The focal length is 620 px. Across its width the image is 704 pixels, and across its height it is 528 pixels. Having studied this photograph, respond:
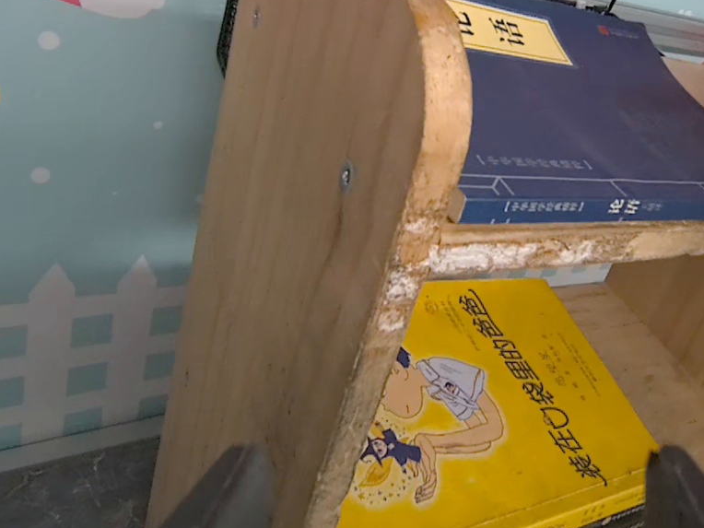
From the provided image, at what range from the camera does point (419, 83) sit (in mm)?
150

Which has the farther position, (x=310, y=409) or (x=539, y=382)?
(x=539, y=382)

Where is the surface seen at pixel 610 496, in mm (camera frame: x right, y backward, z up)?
(136, -329, -109)

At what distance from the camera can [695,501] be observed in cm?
7.6

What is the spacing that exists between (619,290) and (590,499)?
293mm

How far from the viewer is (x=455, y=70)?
150 millimetres

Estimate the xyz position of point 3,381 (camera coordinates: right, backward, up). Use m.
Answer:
(-0.273, -0.579, -0.078)

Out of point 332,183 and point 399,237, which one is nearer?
point 399,237

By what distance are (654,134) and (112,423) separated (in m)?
0.570

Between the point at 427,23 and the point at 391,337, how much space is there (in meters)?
0.086

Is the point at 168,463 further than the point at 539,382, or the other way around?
the point at 168,463

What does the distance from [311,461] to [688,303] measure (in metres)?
0.407

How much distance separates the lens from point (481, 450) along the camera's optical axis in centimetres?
32.8

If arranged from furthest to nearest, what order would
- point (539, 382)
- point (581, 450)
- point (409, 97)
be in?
point (539, 382), point (581, 450), point (409, 97)

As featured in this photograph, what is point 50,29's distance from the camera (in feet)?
1.385

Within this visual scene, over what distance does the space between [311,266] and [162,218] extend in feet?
1.167

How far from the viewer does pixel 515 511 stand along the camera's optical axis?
31.0 cm

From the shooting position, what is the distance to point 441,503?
0.304 meters

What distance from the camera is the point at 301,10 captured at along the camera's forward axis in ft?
0.749

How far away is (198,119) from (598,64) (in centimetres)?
33.5

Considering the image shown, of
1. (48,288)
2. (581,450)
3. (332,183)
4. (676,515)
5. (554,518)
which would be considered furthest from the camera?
(48,288)

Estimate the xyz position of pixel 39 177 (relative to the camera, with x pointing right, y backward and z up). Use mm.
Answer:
(-220, -484, 64)

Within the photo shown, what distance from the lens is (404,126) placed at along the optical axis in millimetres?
157
